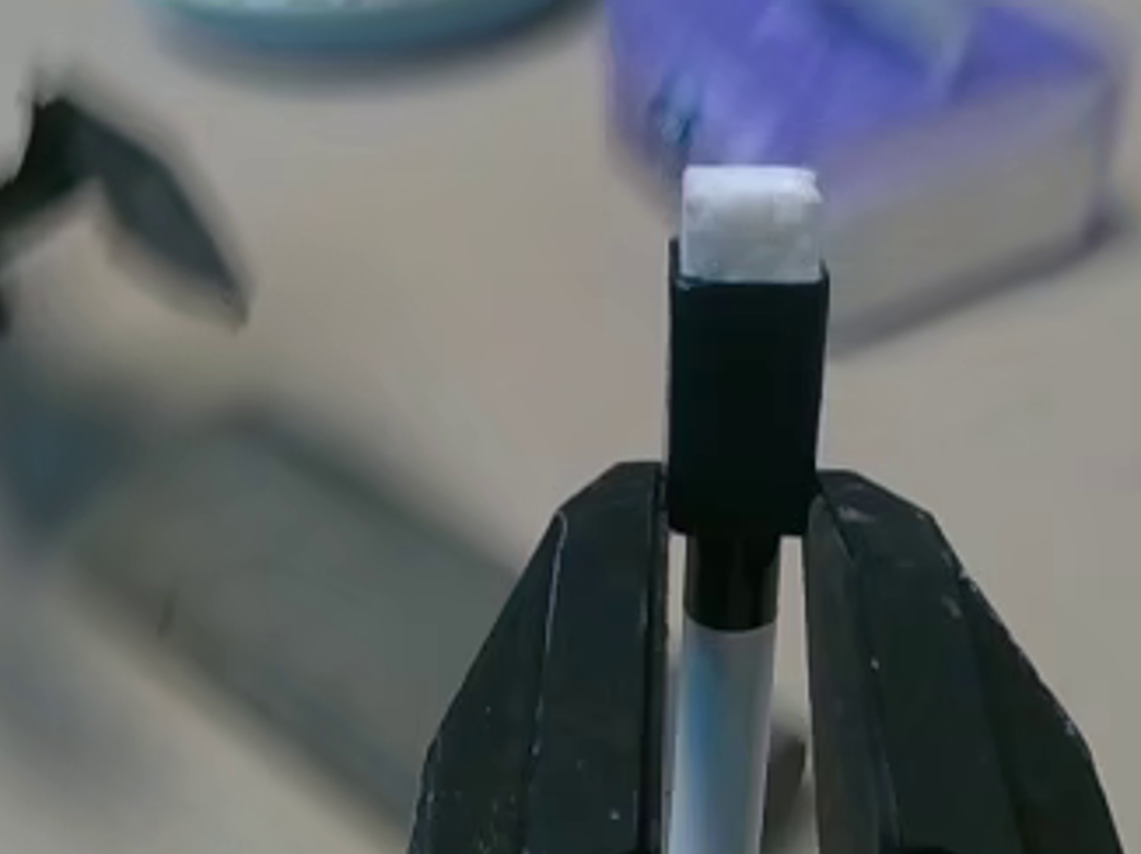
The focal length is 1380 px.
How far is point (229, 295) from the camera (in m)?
0.250
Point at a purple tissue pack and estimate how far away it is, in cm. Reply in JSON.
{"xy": [967, 169], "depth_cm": 35.0}
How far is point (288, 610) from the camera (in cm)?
27.8
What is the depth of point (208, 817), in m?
0.267
